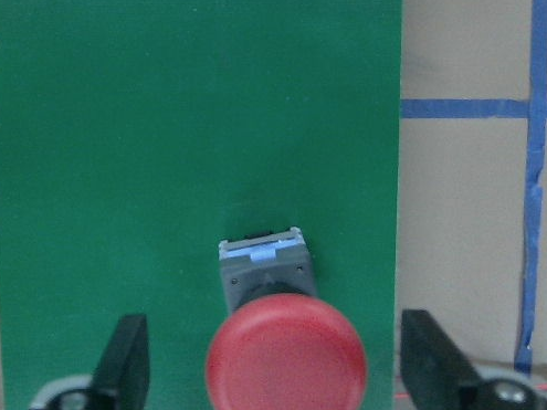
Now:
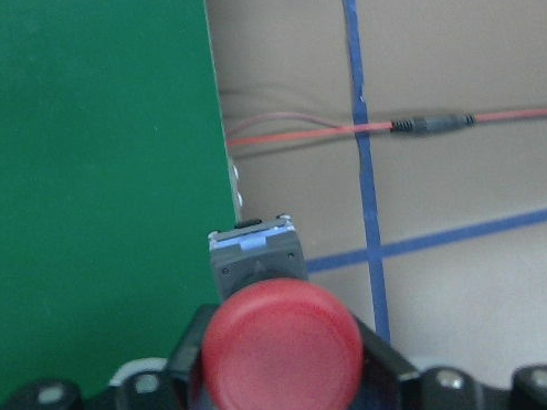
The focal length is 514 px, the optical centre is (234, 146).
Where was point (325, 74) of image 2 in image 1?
[489, 314]
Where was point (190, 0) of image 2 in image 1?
[376, 288]
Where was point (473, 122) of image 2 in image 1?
out of view
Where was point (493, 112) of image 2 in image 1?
out of view
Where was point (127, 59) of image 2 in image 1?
hidden
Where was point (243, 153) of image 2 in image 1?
hidden
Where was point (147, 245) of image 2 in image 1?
out of view
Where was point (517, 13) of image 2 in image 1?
out of view
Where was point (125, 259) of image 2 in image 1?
out of view
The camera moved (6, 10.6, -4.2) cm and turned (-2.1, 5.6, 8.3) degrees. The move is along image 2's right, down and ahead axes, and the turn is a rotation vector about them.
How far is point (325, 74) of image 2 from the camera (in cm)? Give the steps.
Match in image 1: (489, 314)
Lens distortion: small
Without the rotation = (489, 314) rotated by (2.1, -5.6, -8.3) degrees = (446, 254)
Parallax in y = 254 − 74 = 180 px
Pixels from centre = 254 − 146 = 108 px
Depth = (focal length × move down − pixels from centre × move ahead) ÷ parallax = (514 × 10.6 − 108 × (-4.2)) ÷ 180 = (5448.4 − (-453.6)) ÷ 180 = 5902 ÷ 180 = 32.8 cm
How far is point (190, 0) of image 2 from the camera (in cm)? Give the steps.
Match in image 1: (376, 288)
Lens distortion: small
Without the rotation = (376, 288) rotated by (2.1, -5.6, -8.3) degrees = (339, 247)
Parallax in y = 247 − 0 = 247 px
Pixels from centre = 247 − 146 = 101 px
Depth = (focal length × move down − pixels from centre × move ahead) ÷ parallax = (514 × 10.6 − 101 × (-4.2)) ÷ 247 = (5448.4 − (-424.2)) ÷ 247 = 5872.6 ÷ 247 = 23.8 cm
